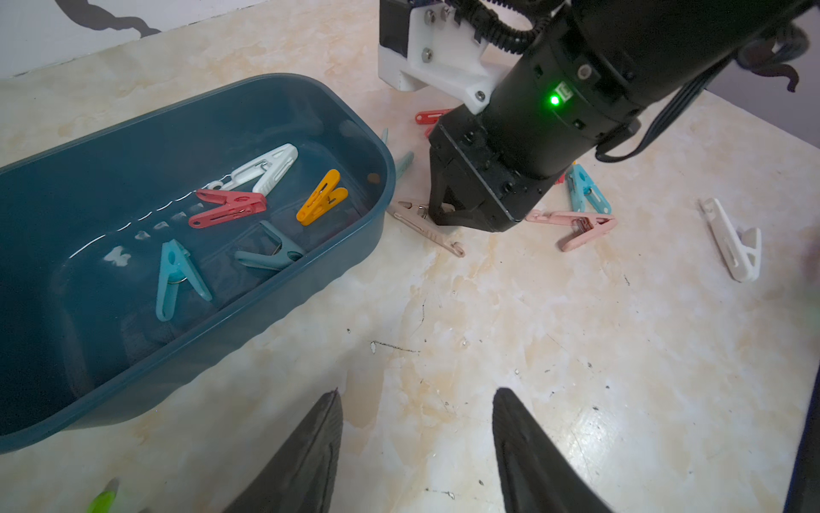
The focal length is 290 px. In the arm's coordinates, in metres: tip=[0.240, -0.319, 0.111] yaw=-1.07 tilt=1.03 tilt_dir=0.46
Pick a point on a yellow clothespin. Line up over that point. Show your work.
Yellow clothespin: at (326, 196)
Spot straight below the gripper: (401, 424)
Error right in the image ≈ -0.065 m
Error up in the image ≈ 0.151 m
Image right, in the arm's axes = (cos(yaw), sin(yaw)) = (cos(-1.07), sin(-1.07)) = (0.480, -0.877)
Image up, in the arm's axes = (-sin(yaw), cos(yaw)) = (0.877, 0.480)
Move = error right × image right + error up × image up = -0.065 × (0.480, -0.877) + 0.151 × (0.877, 0.480) = (0.101, 0.129) m
Target = tip + move = (0.240, -0.319) + (0.101, 0.129) = (0.341, -0.190) m
Distance to move = √(0.101² + 0.129²) = 0.164 m
Lined up before moving (within 0.02 m)? 0.164 ≥ 0.02, so no
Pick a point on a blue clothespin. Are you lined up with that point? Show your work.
Blue clothespin: at (177, 269)
Spot straight below the gripper: (401, 424)
Error right in the image ≈ -0.161 m
Error up in the image ≈ 0.089 m
Image right, in the arm's axes = (cos(yaw), sin(yaw)) = (cos(-1.07), sin(-1.07)) = (0.480, -0.877)
Image up, in the arm's axes = (-sin(yaw), cos(yaw)) = (0.877, 0.480)
Move = error right × image right + error up × image up = -0.161 × (0.480, -0.877) + 0.089 × (0.877, 0.480) = (0.001, 0.184) m
Target = tip + move = (0.240, -0.319) + (0.001, 0.184) = (0.241, -0.135) m
Distance to move = √(0.001² + 0.184²) = 0.184 m
Lined up (within 0.02 m)? 0.184 ≥ 0.02, so no
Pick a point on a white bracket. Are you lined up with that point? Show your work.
White bracket: at (442, 63)
Spot straight below the gripper: (401, 424)
Error right in the image ≈ 0.018 m
Error up in the image ≈ 0.169 m
Image right, in the arm's axes = (cos(yaw), sin(yaw)) = (cos(-1.07), sin(-1.07)) = (0.480, -0.877)
Image up, in the arm's axes = (-sin(yaw), cos(yaw)) = (0.877, 0.480)
Move = error right × image right + error up × image up = 0.018 × (0.480, -0.877) + 0.169 × (0.877, 0.480) = (0.157, 0.065) m
Target = tip + move = (0.240, -0.319) + (0.157, 0.065) = (0.397, -0.254) m
Distance to move = √(0.157² + 0.065²) = 0.170 m
Lined up (within 0.02 m)? 0.170 ≥ 0.02, so no
